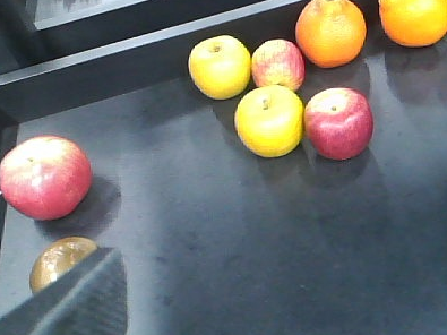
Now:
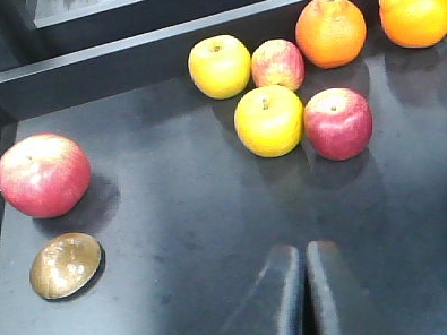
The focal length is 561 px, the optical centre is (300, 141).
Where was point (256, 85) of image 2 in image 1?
[256, 85]
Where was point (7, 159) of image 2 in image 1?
[8, 161]
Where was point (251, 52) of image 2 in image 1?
[251, 52]
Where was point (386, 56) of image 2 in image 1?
[386, 55]
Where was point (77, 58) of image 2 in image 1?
[77, 59]
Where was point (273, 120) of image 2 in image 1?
[273, 120]
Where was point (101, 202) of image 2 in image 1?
[102, 203]
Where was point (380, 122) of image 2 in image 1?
[381, 122]
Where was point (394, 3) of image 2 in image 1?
[394, 2]
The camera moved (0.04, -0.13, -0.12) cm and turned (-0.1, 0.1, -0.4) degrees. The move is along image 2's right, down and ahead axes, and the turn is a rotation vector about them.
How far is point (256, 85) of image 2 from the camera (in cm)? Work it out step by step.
In image 1: (256, 85)
Lens distortion: small
Corrected for the turn = (256, 85) rotated by (0.1, -0.1, 0.4) degrees = (255, 84)
Parallax in x = 255 − 256 = -1 px, too small to triangulate
Depth by eye ≈ 74.5 cm
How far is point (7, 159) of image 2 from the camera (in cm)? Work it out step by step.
In image 1: (8, 161)
Lens distortion: small
Corrected for the turn = (8, 161) rotated by (0.1, -0.1, 0.4) degrees = (7, 158)
Parallax in y = 158 − 159 = -1 px, too small to triangulate
Depth by eye ≈ 61.8 cm
